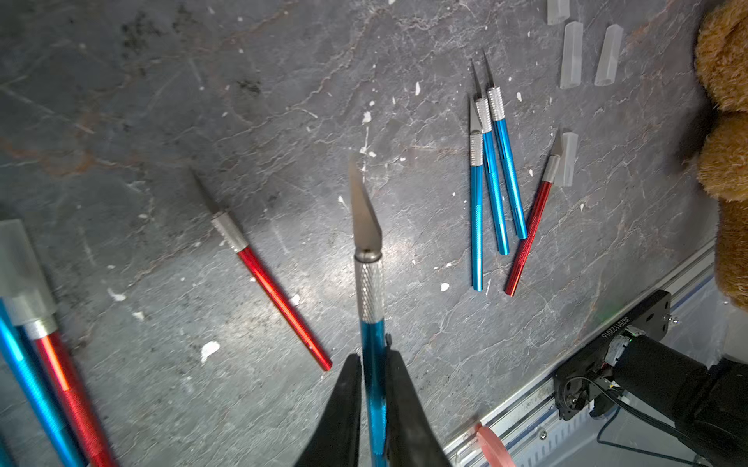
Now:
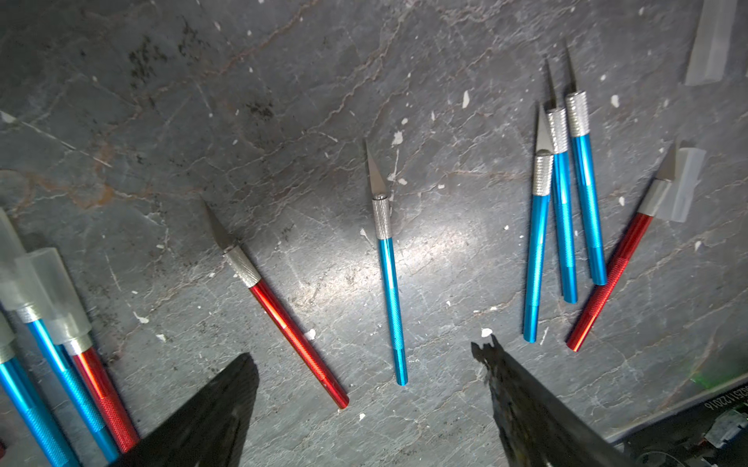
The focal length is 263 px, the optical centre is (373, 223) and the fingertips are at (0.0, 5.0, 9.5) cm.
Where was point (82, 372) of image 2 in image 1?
[43, 359]
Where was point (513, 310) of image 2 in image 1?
[464, 265]
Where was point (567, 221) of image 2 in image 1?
[496, 188]
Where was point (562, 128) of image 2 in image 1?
[486, 113]
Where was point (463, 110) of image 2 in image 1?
[415, 97]
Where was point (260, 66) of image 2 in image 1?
[250, 48]
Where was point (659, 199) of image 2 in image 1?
[554, 169]
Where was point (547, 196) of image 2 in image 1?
[481, 167]
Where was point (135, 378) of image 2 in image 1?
[104, 366]
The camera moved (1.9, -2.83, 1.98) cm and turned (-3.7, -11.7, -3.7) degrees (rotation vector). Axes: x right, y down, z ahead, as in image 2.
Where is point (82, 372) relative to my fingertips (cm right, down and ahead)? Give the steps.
In image 1: (43, 359)
Lens distortion: small
With the camera's turn undone = (43, 359) rotated by (3.7, 11.7, 3.7) degrees = (154, 300)
Disparity in x = 154 - 82 = 72 px
Pixels from centre = 154 - 373 = -219 px
Depth = (focal length * move right - pixels from centre * move ahead) / disparity = (263 * 1.9 - (-219) * 1.98) / 72 = (499.7 - (-433.62)) / 72 = 933.32 / 72 = 13.0 cm
Right of the camera ~ -14.5 cm
Down from the camera ~ 6.9 cm
Offset = (right, down, depth) - fingertips = (-14.5, 6.9, 13.0) - (0.0, 5.0, 9.5) = (-14.5, 1.9, 3.5) cm
Would closing now pinch that exact spot? no
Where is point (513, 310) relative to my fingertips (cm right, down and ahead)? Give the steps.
In image 1: (464, 265)
Lens distortion: small
With the camera's turn undone = (464, 265) rotated by (3.7, 11.7, 3.7) degrees = (526, 259)
Disparity in y = 259 - 310 = -51 px
Pixels from centre = 259 - 223 = 36 px
Depth = (focal length * move down - pixels from centre * move ahead) / disparity = (263 * (-2.83) - 36 * 1.98) / (-51) = (-744.29 - 71.28) / (-51) = -815.57 / (-51) = 16.0 cm
Right of the camera ~ 8.6 cm
Down from the camera ~ 5.0 cm
Offset = (right, down, depth) - fingertips = (8.6, 5.0, 16.0) - (0.0, 5.0, 9.5) = (8.6, 0.0, 6.5) cm
Would closing now pinch that exact spot? no
